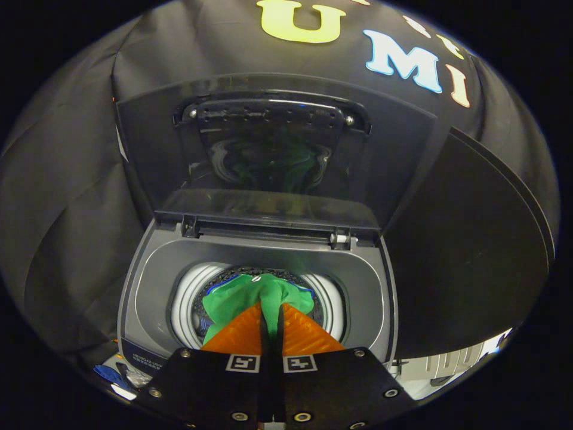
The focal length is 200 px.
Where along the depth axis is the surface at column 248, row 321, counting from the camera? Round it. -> Somewhere near 10 cm.
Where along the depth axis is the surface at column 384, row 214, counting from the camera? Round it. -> Somewhere near 26 cm.
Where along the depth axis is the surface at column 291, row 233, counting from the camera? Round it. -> Somewhere near 29 cm.
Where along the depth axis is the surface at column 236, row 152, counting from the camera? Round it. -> Somewhere near 20 cm.
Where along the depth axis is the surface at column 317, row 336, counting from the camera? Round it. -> Somewhere near 9 cm.
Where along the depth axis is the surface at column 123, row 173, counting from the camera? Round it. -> Somewhere near 44 cm.
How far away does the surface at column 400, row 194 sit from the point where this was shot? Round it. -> 24 cm from the camera.
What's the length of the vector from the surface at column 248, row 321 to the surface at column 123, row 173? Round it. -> Somewhere around 64 cm.
